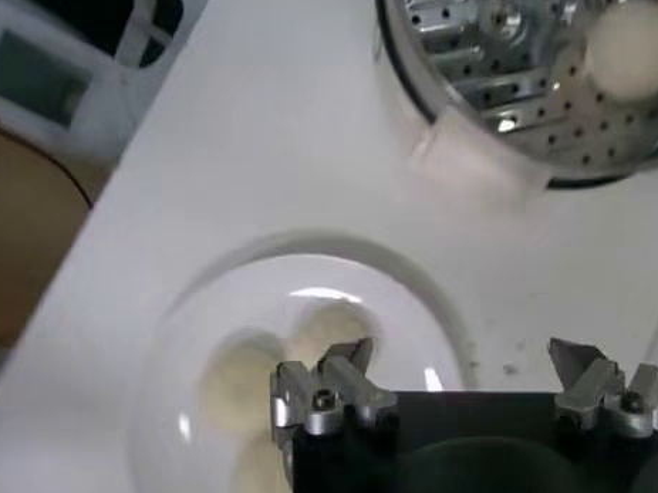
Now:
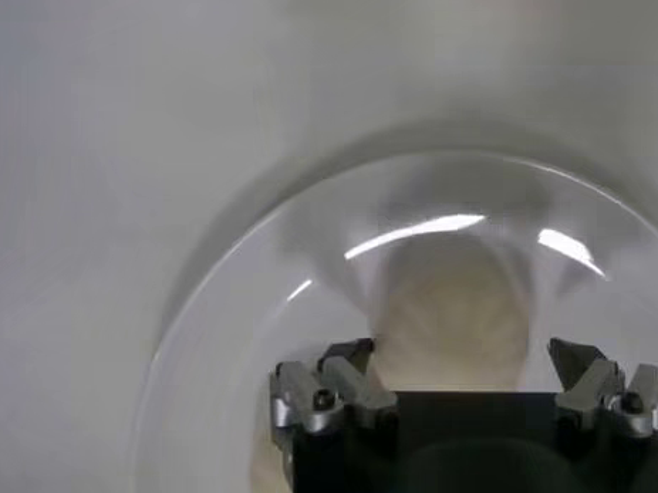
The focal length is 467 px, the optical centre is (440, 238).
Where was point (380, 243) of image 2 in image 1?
[313, 292]
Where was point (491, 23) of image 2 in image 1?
[413, 208]
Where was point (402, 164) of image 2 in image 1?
[339, 260]
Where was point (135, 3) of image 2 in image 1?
[248, 131]
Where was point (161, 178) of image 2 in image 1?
[220, 216]
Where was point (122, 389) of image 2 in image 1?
[149, 311]
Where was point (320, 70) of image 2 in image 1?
[322, 197]
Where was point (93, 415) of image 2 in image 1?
[127, 318]
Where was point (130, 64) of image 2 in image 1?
[232, 157]
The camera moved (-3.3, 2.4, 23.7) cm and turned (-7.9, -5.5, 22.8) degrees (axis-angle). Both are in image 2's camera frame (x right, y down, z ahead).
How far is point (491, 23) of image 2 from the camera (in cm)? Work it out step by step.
In image 1: (413, 208)
Lens distortion: small
Without the rotation = (413, 208) rotated by (7.9, 5.5, -22.8) degrees = (434, 148)
Disparity in y = 148 − 23 = 125 px
Pixels from centre = 148 − 238 = -90 px
Depth = (focal length × move down − pixels from centre × move ahead) ÷ disparity = (467 × 2.4 − (-90) × 23.7) ÷ 125 = (1120.8 − (-2133)) ÷ 125 = 3253.8 ÷ 125 = 26.0 cm
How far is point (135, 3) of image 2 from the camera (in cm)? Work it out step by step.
In image 1: (248, 131)
Lens distortion: small
Without the rotation = (248, 131) rotated by (7.9, 5.5, -22.8) degrees = (254, 143)
Disparity in y = 143 − 3 = 140 px
Pixels from centre = 143 − 238 = -95 px
Depth = (focal length × move down − pixels from centre × move ahead) ÷ disparity = (467 × 2.4 − (-95) × 23.7) ÷ 140 = (1120.8 − (-2251.5)) ÷ 140 = 3372.3 ÷ 140 = 24.1 cm
